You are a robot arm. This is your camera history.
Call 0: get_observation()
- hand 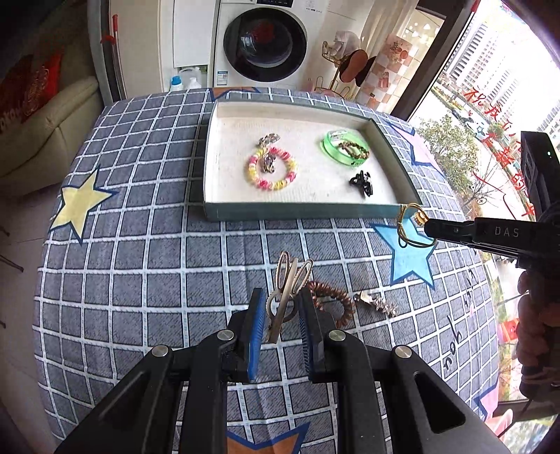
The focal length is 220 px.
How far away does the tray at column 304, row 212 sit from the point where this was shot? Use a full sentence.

The distance from the camera to the tray at column 304, row 212 is 23.6 centimeters.

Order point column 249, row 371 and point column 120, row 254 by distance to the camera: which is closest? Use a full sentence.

Comparing how far point column 249, row 371 and point column 120, row 254 are from the camera, the nearer is point column 249, row 371.

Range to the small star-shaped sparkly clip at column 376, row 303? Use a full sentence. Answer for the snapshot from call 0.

The small star-shaped sparkly clip at column 376, row 303 has a depth from the camera of 21.2 centimeters.

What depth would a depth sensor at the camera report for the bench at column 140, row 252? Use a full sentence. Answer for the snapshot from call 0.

The z-distance from the camera to the bench at column 140, row 252 is 19.4 centimeters.

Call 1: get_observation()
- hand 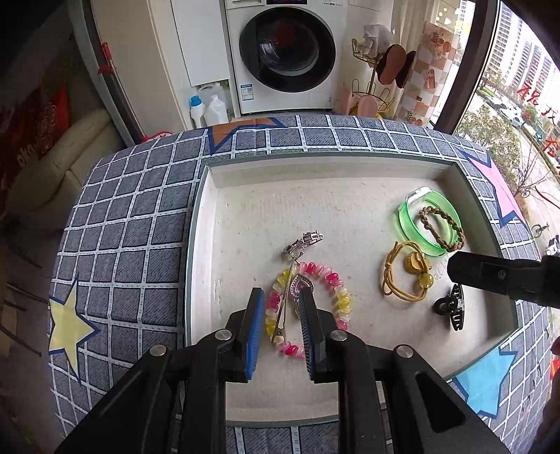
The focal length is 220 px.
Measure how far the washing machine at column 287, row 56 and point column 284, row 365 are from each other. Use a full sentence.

Going straight from the washing machine at column 287, row 56 to point column 284, row 365 covers 117.3 centimeters.

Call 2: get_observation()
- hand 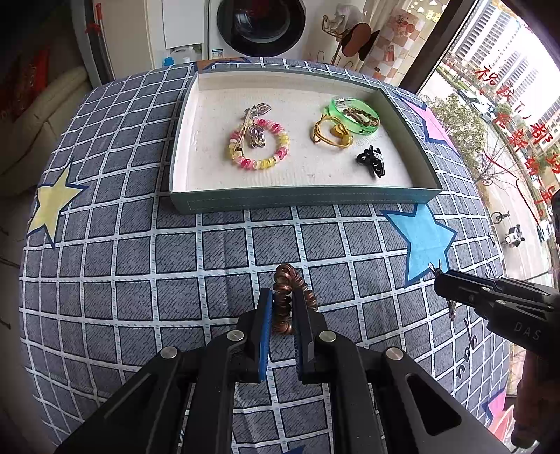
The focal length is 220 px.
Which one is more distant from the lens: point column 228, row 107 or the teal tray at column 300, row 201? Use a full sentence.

From the camera's viewpoint, the farther of point column 228, row 107 and the teal tray at column 300, row 201 is point column 228, row 107.

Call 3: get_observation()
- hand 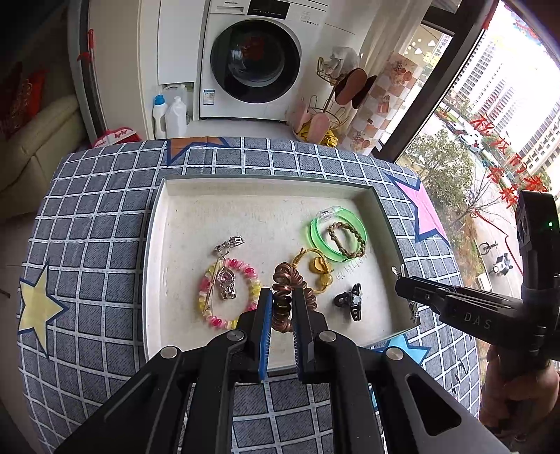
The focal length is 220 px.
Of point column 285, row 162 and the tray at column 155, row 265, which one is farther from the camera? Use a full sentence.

Seen from the camera, of the tray at column 155, row 265 and point column 285, row 162 the further one is point column 285, row 162.

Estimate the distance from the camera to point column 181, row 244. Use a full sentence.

The estimated depth of point column 181, row 244 from the camera is 22.1 centimeters.

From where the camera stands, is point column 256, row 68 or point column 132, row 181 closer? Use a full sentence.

For point column 256, row 68 versus point column 132, row 181, closer to the camera is point column 132, row 181.

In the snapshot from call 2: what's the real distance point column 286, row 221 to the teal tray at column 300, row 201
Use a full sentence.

The distance from point column 286, row 221 to the teal tray at column 300, row 201 is 2.2 centimeters.

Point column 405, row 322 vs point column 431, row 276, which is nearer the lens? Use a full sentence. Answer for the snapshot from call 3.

Between point column 405, row 322 and point column 431, row 276, the lens is nearest to point column 405, row 322.

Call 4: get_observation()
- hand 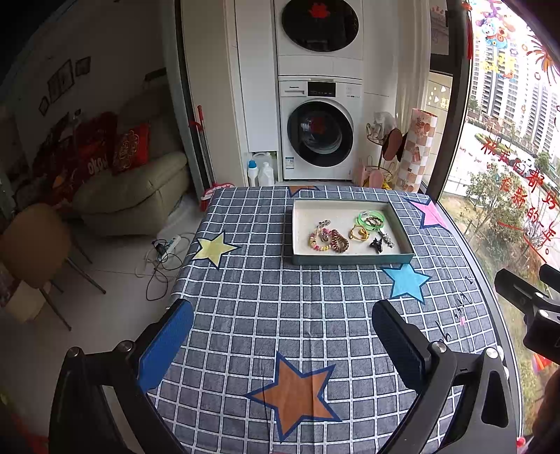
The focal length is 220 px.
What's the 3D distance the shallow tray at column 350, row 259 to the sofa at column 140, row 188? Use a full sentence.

As the crow flies, the shallow tray at column 350, row 259 to the sofa at column 140, row 188 is 112.5 centimeters.

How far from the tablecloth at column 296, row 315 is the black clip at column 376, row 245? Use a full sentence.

In the real scene, the black clip at column 376, row 245 and the tablecloth at column 296, row 315 are separated by 26.0 centimeters, point to point.

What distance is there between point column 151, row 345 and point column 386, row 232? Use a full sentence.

As the crow flies, point column 151, row 345 to point column 386, row 232 is 57.3 centimeters.

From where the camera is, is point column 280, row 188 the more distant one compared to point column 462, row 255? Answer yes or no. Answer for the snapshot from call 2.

no

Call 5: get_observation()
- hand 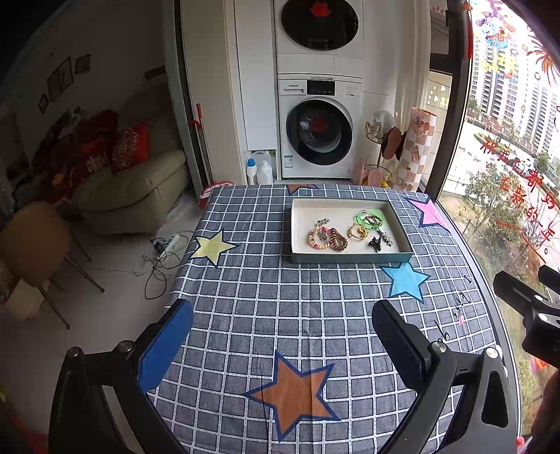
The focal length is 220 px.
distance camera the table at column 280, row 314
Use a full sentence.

The camera depth at the table at column 280, row 314 is 39.3 centimeters.

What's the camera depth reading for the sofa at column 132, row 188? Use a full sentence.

The sofa at column 132, row 188 lies at roughly 98.8 centimeters from the camera.

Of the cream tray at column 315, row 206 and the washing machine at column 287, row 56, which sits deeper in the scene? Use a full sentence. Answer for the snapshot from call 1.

For the cream tray at column 315, row 206 versus the washing machine at column 287, row 56, the deeper object is the washing machine.

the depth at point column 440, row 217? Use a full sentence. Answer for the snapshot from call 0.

Seen from the camera, point column 440, row 217 lies at a depth of 31.3 centimeters.

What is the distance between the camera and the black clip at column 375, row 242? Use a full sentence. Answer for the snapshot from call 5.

Relative to the camera, the black clip at column 375, row 242 sits at a depth of 49.2 centimeters.

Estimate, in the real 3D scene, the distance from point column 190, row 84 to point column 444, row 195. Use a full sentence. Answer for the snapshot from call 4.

Point column 444, row 195 lies at a distance from point column 190, row 84 of about 182.4 centimeters.

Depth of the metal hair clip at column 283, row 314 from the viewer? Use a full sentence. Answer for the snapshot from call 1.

The z-distance from the camera to the metal hair clip at column 283, row 314 is 15.0 centimeters.

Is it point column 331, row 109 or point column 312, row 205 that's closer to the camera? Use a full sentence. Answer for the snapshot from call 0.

Of point column 312, row 205 and point column 331, row 109, the one nearer the lens is point column 312, row 205.

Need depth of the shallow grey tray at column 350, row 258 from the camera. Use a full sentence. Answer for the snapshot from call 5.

The camera sees the shallow grey tray at column 350, row 258 at a depth of 45.4 centimeters.

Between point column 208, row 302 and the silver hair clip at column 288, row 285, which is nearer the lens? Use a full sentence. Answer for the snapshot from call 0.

For the silver hair clip at column 288, row 285 versus point column 208, row 302, closer to the camera is the silver hair clip at column 288, row 285.

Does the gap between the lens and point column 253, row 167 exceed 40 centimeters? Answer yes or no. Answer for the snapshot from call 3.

no

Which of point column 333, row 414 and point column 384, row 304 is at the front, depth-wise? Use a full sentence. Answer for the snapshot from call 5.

Between point column 333, row 414 and point column 384, row 304, the one that comes first in depth is point column 384, row 304.

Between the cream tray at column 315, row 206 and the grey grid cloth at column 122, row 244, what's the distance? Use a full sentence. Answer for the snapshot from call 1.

As the crow flies, the cream tray at column 315, row 206 to the grey grid cloth at column 122, row 244 is 20.7 centimeters.

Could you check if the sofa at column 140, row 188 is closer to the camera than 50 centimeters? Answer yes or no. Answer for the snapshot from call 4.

no

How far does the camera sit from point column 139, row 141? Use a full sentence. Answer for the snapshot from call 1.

The range from the camera to point column 139, row 141 is 82.0 centimeters.

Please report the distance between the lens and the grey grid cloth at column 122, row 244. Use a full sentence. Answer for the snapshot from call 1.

The camera is separated from the grey grid cloth at column 122, row 244 by 18.8 centimeters.

